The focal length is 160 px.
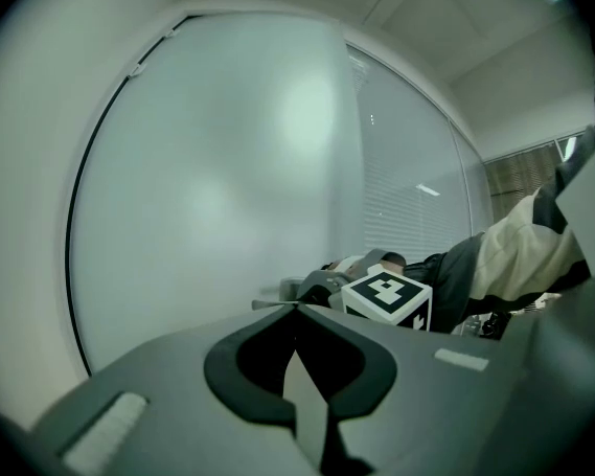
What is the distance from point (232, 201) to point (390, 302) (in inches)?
15.29

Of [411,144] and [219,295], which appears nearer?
[219,295]

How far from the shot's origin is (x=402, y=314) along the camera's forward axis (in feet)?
0.330

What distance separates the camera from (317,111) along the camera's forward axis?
1.518 ft

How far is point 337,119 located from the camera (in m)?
0.474

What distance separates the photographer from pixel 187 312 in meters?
0.333

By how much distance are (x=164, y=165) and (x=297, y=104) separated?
462 millimetres

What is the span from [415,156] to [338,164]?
52.2 centimetres

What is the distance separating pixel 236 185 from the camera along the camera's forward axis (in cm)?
38.4

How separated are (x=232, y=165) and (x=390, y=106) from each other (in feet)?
2.760

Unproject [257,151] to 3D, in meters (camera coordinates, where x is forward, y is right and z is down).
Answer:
(0.401, -0.111, -0.244)

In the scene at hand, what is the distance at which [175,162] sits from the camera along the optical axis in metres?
0.330

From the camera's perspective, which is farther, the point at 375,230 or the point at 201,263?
the point at 375,230

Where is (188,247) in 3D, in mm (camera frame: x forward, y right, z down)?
(342, -267, 25)

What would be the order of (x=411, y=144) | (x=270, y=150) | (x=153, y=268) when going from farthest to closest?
1. (x=411, y=144)
2. (x=270, y=150)
3. (x=153, y=268)

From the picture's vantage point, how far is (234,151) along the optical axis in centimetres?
38.2

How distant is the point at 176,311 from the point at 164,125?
523mm

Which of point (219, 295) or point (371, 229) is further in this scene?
point (371, 229)

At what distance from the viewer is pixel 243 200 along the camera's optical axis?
1.274ft

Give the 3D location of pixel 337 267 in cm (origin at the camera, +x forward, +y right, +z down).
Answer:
(22.6, 5.8, 4.3)

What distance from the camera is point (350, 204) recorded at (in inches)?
18.74

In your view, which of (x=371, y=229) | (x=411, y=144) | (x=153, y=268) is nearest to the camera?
(x=153, y=268)

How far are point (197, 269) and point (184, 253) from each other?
0.164 feet
